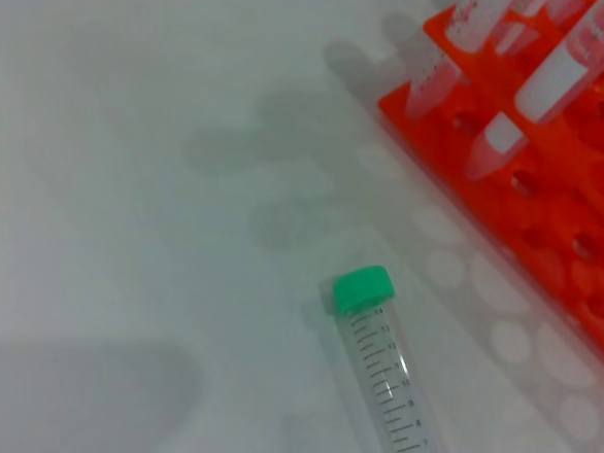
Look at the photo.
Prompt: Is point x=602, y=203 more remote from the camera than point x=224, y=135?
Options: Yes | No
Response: No

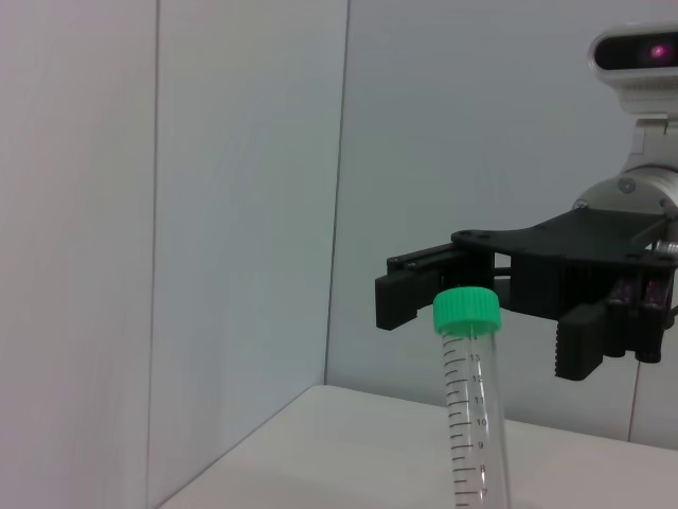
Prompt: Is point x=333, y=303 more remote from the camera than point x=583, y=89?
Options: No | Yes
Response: Yes

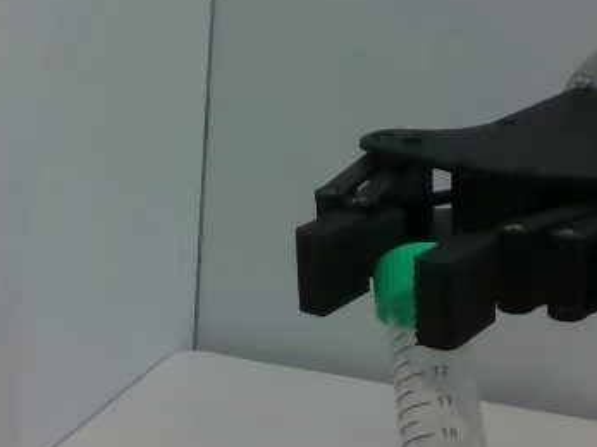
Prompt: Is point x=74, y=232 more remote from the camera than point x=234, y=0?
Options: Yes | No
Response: No

